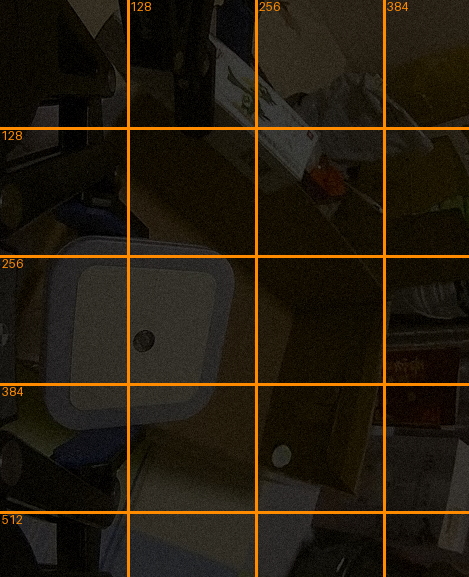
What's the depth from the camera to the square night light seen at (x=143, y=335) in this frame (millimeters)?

124

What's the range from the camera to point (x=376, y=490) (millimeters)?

479

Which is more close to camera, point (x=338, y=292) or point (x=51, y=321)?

point (x=51, y=321)

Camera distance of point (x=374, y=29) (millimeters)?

1339

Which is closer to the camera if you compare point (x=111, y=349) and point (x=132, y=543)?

point (x=111, y=349)

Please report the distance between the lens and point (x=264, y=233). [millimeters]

413

